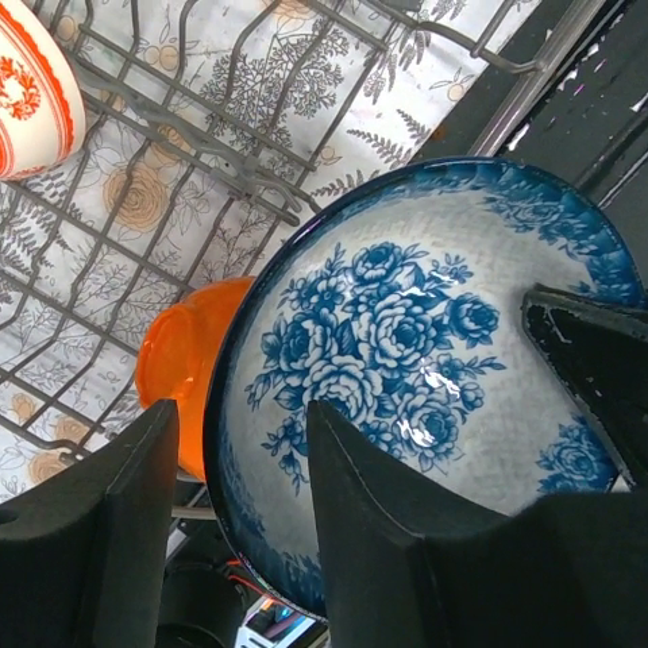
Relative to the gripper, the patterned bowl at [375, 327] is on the right.
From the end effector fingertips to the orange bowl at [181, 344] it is five inches.
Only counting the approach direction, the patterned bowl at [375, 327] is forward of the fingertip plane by one inch.
